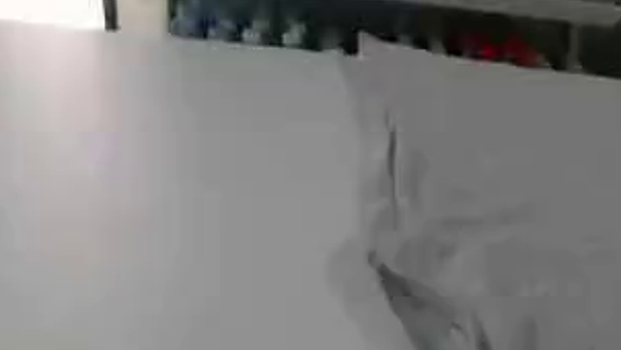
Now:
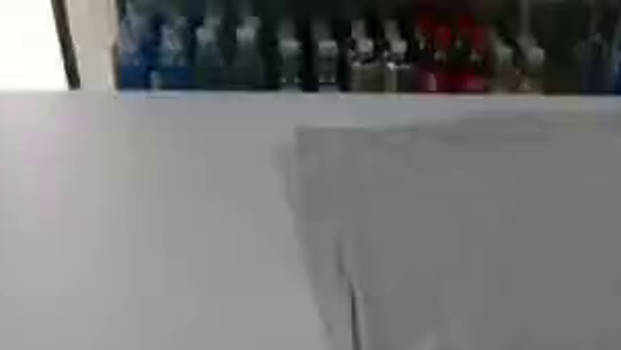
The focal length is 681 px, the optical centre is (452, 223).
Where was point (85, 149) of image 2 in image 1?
[105, 76]
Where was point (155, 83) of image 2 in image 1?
hidden
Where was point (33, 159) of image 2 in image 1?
[49, 80]
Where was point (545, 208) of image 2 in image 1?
[605, 172]
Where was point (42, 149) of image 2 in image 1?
[60, 72]
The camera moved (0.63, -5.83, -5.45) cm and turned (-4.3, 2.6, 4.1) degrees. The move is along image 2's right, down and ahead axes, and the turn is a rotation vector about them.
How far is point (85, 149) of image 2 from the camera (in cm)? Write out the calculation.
Same point in image 1: (105, 76)
Lens distortion: small
Corrected for the turn = (105, 76) rotated by (4.3, -2.6, -4.1) degrees = (46, 45)
Parallax in y = 45 - 149 = -104 px
Pixels from centre = 45 - 223 = -178 px
Depth = (focal length × move down - pixels from centre × move ahead) / parallax = (681 × (-5.83) - (-178) × (-5.45)) / (-104) = (-3970.23 - 970.1) / (-104) = -4940.33 / (-104) = 47.5 cm
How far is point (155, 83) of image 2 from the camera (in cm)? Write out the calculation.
Same point in image 1: hidden, so can't triangulate
Depth by eye ≈ 128.3 cm
